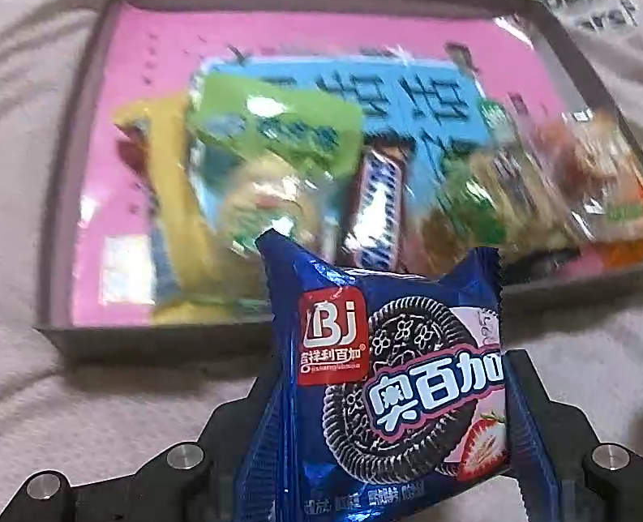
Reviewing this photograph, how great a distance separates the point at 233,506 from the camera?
0.072 metres

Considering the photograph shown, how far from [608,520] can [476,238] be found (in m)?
0.142

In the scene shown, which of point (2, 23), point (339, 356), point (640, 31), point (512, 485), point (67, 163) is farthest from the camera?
point (640, 31)

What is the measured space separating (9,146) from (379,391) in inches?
9.04

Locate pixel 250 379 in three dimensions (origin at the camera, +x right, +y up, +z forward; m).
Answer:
(-0.028, -0.046, 0.189)

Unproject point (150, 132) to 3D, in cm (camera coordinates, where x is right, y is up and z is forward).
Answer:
(-7.5, 5.4, 20.3)

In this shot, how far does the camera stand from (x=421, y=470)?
0.094 m

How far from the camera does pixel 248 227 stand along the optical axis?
0.187m

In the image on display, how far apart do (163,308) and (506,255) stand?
5.31 inches

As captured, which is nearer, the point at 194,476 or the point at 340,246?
the point at 194,476

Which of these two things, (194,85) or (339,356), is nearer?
(339,356)

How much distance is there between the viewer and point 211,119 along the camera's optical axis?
21.0cm

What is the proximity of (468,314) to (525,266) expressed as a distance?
120mm

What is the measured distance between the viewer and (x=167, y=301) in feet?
0.600

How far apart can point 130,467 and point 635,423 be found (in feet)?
0.716

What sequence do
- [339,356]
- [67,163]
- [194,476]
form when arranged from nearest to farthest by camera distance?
[194,476] → [339,356] → [67,163]

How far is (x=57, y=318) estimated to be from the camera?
17.4cm

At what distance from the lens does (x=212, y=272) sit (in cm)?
18.4

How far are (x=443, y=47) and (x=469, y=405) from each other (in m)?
0.272

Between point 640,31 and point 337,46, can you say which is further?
point 640,31

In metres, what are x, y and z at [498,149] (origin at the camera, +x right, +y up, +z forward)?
(0.081, 0.052, 0.218)

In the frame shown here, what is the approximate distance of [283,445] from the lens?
9.4 centimetres

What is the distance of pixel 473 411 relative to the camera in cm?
9.9
